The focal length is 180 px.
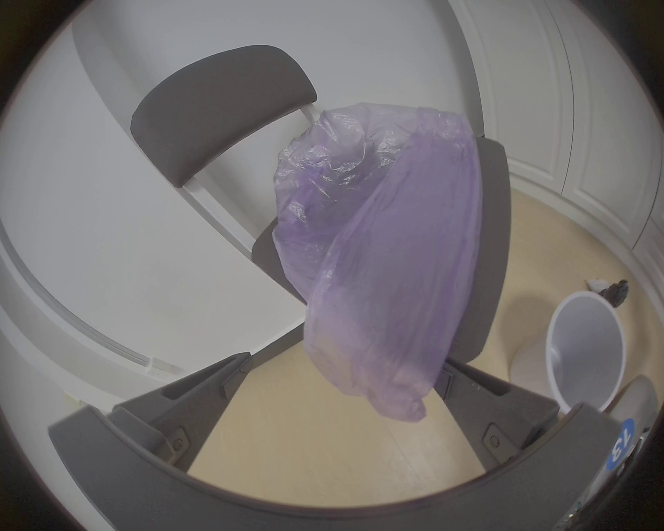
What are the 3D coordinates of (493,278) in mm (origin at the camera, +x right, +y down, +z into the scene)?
(139, 11, 123)

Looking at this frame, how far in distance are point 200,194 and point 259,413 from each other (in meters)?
0.764

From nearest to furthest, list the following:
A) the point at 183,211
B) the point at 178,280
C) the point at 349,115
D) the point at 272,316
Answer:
the point at 349,115 < the point at 183,211 < the point at 178,280 < the point at 272,316

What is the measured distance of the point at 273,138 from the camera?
19.48 inches

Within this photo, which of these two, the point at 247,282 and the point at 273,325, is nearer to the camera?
the point at 247,282

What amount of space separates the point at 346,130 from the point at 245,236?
28.5cm

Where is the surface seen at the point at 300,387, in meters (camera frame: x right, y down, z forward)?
(-0.117, 0.433, 0.563)

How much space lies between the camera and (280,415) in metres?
0.520

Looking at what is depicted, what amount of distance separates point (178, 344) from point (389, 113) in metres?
0.844

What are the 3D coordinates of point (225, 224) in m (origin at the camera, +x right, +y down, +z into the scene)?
(-0.225, -0.087, 0.338)

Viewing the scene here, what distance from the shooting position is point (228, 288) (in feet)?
1.493

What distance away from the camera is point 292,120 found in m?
0.479

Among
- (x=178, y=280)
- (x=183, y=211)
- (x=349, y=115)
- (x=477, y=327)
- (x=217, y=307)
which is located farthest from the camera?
(x=217, y=307)

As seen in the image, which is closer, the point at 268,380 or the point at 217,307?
the point at 217,307

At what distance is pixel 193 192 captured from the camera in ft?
0.887

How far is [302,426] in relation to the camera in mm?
471

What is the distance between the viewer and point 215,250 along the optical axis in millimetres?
386

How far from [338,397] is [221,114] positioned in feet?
2.528

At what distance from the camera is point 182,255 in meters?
0.353

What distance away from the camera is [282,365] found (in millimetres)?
643

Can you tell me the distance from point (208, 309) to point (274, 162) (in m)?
0.518

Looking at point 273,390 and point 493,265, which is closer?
point 493,265

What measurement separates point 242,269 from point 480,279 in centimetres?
48.0
